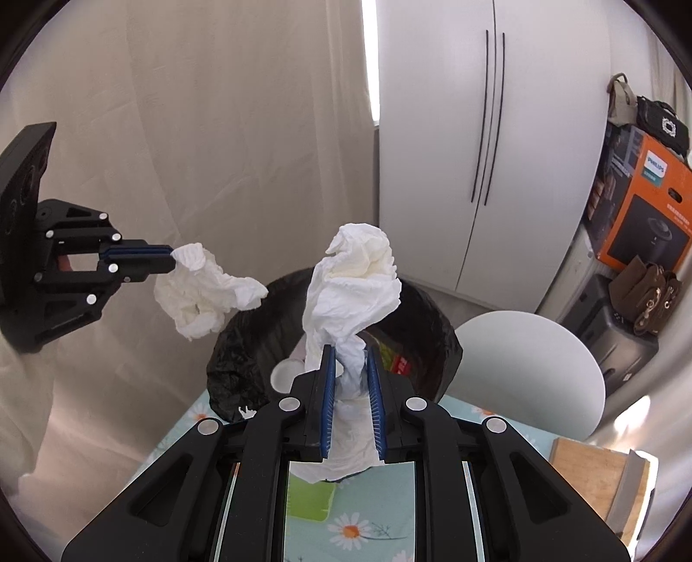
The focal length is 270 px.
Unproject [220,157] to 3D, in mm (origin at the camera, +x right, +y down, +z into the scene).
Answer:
(-279, -293, 499)

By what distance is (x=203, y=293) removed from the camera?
173 mm

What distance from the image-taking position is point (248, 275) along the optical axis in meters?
0.712

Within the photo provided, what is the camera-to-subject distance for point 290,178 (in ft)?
2.363

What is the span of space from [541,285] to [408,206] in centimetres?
80.2

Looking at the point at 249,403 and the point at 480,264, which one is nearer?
the point at 249,403

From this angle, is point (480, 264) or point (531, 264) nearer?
point (531, 264)

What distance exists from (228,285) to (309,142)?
709mm

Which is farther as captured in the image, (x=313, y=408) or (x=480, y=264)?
(x=480, y=264)

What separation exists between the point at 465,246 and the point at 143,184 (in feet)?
4.265

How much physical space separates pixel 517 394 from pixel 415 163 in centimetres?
102.5

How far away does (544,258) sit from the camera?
99.6 cm

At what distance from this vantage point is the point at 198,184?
0.479 metres

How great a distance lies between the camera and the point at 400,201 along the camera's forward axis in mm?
1262

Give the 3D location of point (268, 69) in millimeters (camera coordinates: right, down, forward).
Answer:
(-192, -548, 482)

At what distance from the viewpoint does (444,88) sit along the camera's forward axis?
0.780m

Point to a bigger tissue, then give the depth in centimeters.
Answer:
(355, 285), 11.5 centimeters

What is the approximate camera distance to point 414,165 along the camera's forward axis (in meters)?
1.096
